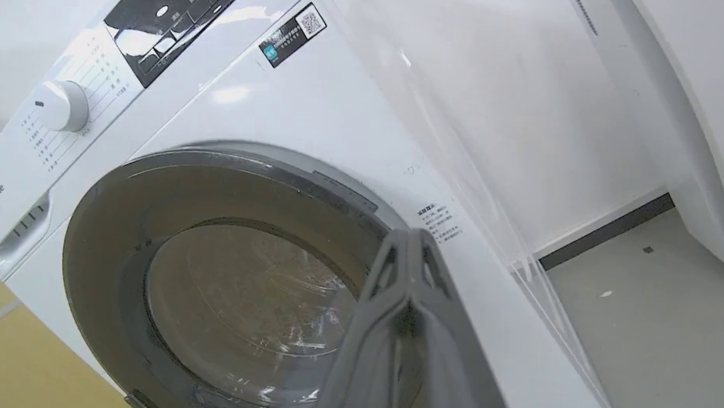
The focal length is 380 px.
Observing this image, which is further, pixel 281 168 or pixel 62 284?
pixel 62 284

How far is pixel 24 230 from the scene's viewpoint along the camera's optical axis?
53.3 cm

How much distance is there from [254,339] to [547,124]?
741mm

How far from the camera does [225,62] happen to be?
392 mm

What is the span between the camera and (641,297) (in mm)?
704

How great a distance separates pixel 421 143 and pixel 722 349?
1.977 ft

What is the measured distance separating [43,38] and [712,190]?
1.471 meters

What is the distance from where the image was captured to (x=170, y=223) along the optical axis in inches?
17.55

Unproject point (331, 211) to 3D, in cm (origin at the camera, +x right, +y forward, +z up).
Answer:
(-2.9, 37.6, -0.7)

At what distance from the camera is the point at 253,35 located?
376 mm

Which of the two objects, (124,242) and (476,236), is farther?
(124,242)

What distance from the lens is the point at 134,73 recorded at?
0.420 m

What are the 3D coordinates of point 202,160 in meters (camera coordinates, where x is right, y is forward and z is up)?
(-0.155, 0.392, 0.042)

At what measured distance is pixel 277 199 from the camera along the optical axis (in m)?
0.390

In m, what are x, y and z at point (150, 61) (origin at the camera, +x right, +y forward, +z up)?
(-0.213, 0.410, 0.144)

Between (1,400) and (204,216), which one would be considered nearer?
(204,216)

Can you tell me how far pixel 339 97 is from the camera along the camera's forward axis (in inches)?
14.93

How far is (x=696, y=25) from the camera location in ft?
1.343

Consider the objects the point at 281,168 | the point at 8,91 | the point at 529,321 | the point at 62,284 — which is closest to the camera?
the point at 281,168

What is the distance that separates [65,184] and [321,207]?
337 mm

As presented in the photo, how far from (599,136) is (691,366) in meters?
0.500

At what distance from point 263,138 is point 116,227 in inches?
8.02

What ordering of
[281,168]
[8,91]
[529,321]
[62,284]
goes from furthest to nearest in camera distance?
[8,91] > [62,284] > [529,321] > [281,168]
